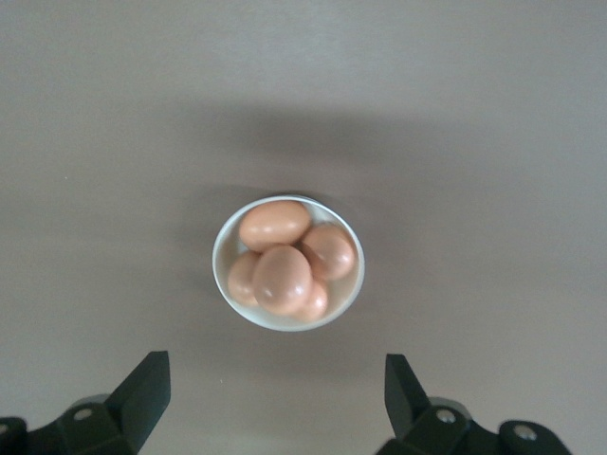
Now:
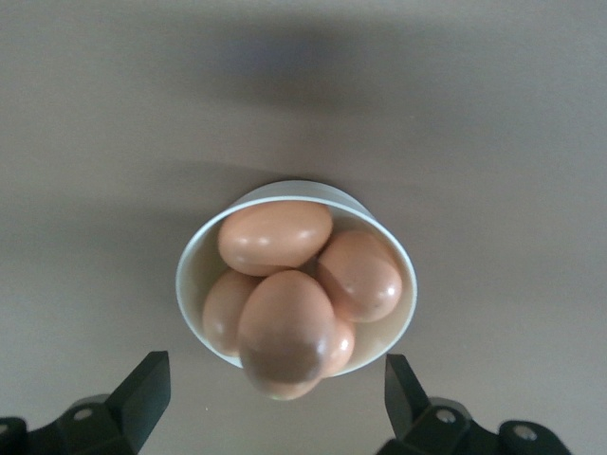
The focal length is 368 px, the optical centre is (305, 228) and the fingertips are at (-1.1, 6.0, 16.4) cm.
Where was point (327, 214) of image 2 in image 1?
[307, 212]
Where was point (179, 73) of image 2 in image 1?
[215, 135]
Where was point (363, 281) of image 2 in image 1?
[330, 250]
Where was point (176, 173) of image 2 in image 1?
[209, 192]
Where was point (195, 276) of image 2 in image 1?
[224, 254]
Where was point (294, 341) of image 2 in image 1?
[285, 286]
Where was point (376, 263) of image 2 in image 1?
[337, 240]
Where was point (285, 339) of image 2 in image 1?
[280, 283]
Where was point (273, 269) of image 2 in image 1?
[273, 247]
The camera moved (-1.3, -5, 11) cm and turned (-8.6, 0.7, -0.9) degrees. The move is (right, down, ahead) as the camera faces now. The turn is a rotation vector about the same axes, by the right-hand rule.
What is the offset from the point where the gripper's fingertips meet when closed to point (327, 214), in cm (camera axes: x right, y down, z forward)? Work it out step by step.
In image 1: (307, 212)
Lens distortion: small
Corrected for the turn = (307, 212) rotated by (8.6, -0.7, 0.9) degrees = (303, 156)
Shift in y = 156 - 214 = -58 px
Pixels from centre = 156 - 228 = -72 px
Depth = (focal length * move down - pixels from centre * move ahead) / shift = (368 * (-5) - (-72) * 11) / (-58) = (-1840 - (-792)) / (-58) = -1048 / (-58) = 18.1 cm
Right of the camera = (x - centre x) * depth / focal length = (327 - 305) * 18.1 / 368 = 1.1 cm
Down from the camera = (y - centre y) * depth / focal length = (214 - 228) * 18.1 / 368 = -0.7 cm
From the fingertips = (right, down, depth) - fingertips = (1.1, -0.7, 18.1) - (-1.1, 6.0, 16.4) = (2.2, -6.7, 1.7) cm
Between the fingers? no
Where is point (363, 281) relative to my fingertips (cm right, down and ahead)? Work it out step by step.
In image 1: (330, 250)
Lens distortion: small
Corrected for the turn = (330, 250) rotated by (8.6, -0.7, 0.9) degrees = (326, 195)
Shift in y = 195 - 281 = -86 px
Pixels from centre = 195 - 228 = -33 px
Depth = (focal length * move down - pixels from centre * move ahead) / shift = (368 * (-5) - (-33) * 11) / (-86) = (-1840 - (-363)) / (-86) = -1477 / (-86) = 17.2 cm
Right of the camera = (x - centre x) * depth / focal length = (363 - 305) * 17.2 / 368 = 2.7 cm
Down from the camera = (y - centre y) * depth / focal length = (281 - 228) * 17.2 / 368 = 2.5 cm
From the fingertips = (right, down, depth) - fingertips = (2.7, 2.5, 17.2) - (-1.1, 6.0, 16.4) = (3.8, -3.5, 0.8) cm
Between the fingers? no
